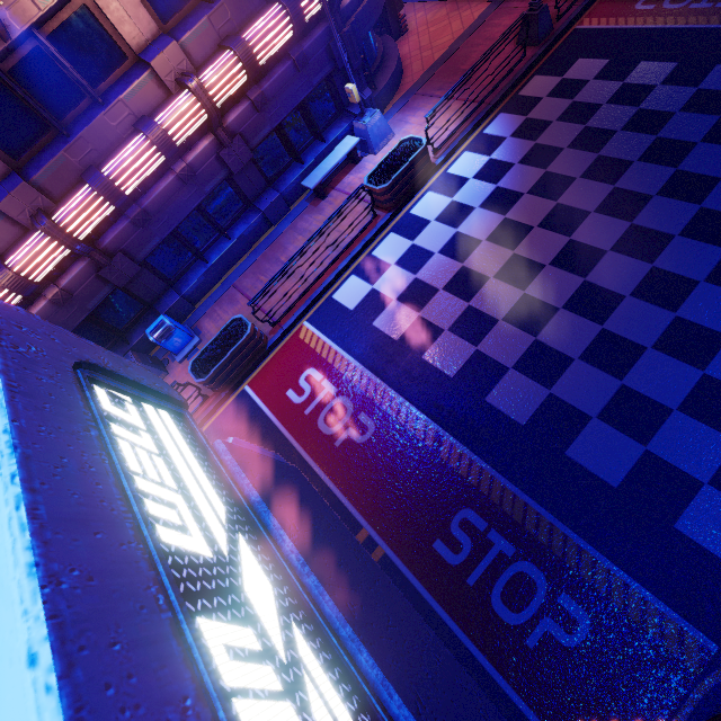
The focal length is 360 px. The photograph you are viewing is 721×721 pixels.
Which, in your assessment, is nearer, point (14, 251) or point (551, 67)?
point (14, 251)

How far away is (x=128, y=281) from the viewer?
11.5 metres

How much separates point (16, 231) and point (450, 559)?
12.5 m

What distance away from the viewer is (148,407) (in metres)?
1.63

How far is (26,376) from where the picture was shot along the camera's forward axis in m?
1.08

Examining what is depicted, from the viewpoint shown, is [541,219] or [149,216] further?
[149,216]

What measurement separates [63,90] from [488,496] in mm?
13449

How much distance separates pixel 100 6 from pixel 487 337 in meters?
11.7

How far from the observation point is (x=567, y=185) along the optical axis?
957 cm

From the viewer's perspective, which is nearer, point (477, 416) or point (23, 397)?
point (23, 397)

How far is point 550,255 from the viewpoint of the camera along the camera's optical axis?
886 cm

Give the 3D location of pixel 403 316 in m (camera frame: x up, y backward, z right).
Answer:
(1.20, -9.69, 1.17)

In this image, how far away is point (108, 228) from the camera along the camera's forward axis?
10.2 meters

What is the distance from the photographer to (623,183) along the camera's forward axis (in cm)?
898

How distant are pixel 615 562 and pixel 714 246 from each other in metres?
6.75

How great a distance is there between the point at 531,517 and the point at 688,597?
2298 mm

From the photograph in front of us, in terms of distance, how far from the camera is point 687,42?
1016 centimetres

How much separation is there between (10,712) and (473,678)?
25.1 ft

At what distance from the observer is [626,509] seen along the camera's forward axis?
621cm

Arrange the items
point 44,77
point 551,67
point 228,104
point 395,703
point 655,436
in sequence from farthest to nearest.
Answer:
1. point 551,67
2. point 228,104
3. point 44,77
4. point 655,436
5. point 395,703

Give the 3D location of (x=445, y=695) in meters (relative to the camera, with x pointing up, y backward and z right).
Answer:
(-1.22, -1.31, 0.31)

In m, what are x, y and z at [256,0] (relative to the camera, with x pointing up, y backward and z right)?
(9.67, -9.69, -2.80)

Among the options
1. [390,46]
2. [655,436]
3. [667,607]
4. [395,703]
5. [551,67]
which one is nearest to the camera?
[395,703]
